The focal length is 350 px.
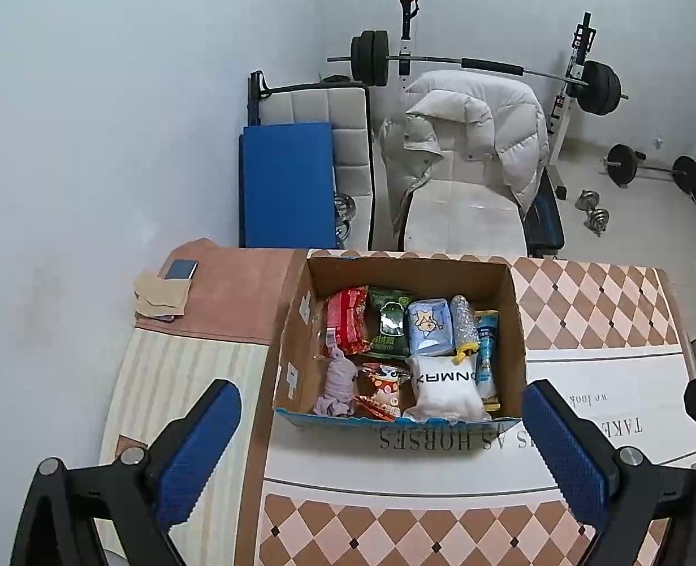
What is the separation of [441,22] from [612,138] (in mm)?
1610

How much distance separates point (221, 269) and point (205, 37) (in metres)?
0.65

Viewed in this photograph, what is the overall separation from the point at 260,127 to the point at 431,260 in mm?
801

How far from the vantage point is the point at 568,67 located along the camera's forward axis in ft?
4.86

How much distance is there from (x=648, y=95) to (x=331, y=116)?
2438 millimetres

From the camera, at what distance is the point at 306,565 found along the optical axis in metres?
0.39

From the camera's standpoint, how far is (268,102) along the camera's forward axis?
1066 mm

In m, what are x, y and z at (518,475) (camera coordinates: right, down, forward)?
(0.260, 0.306, 0.436)

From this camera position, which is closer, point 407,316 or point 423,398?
point 423,398

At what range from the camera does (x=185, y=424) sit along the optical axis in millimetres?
88

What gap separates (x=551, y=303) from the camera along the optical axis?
0.60 metres

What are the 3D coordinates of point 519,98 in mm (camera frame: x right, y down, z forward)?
(583, -646, 977)

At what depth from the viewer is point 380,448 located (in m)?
0.49

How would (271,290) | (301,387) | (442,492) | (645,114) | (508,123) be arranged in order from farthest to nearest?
(645,114) > (508,123) > (271,290) > (301,387) > (442,492)

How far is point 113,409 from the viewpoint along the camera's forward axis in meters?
0.55

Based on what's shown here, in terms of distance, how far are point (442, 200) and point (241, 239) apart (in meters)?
0.74

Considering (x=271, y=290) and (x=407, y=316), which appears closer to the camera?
(x=407, y=316)

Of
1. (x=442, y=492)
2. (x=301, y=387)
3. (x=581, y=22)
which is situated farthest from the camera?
(x=581, y=22)

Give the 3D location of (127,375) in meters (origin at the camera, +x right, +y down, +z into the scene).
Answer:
(-0.457, 0.188, 0.590)

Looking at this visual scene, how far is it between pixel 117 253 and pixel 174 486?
687 millimetres

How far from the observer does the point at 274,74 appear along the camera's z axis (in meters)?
1.21

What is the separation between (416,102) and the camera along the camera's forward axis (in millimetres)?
1072

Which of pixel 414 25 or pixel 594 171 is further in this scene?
pixel 594 171
